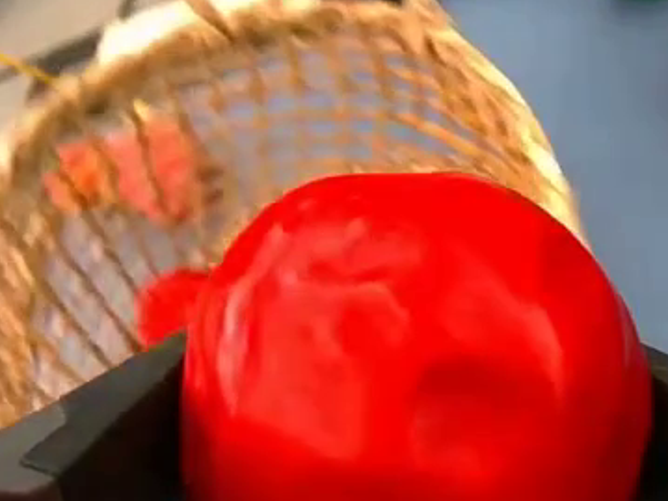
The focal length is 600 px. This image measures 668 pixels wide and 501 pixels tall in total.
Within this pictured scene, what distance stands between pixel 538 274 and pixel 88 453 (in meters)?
0.06

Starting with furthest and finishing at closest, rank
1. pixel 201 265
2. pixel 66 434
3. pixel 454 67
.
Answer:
pixel 201 265 > pixel 454 67 > pixel 66 434

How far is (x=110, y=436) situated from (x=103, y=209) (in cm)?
33.9

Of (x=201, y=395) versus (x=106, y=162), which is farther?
(x=106, y=162)

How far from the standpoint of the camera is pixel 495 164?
346 mm

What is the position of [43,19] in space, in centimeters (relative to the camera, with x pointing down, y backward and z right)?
(-124.4, -324.7, -156.4)

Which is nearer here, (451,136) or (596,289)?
(596,289)

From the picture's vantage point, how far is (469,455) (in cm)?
6.7

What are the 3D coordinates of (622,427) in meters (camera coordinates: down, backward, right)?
(0.022, -0.074, 0.036)

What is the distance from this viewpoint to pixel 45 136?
0.966ft

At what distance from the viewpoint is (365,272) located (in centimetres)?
7.3

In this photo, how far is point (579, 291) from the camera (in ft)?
0.25

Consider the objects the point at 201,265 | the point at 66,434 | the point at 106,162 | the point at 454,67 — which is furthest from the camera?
the point at 201,265

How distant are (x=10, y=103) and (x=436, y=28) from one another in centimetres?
316.6

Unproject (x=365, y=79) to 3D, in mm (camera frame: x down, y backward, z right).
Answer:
(-104, -365, 19)

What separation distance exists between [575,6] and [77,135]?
41.0 cm

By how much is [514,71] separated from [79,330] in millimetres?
386

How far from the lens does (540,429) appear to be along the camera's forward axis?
0.07 metres

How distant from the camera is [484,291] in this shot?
0.07m

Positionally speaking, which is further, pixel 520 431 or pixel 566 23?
pixel 566 23

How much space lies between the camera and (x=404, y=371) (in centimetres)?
6.8

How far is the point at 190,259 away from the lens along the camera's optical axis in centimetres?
46.9

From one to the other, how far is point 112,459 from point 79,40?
3277 millimetres
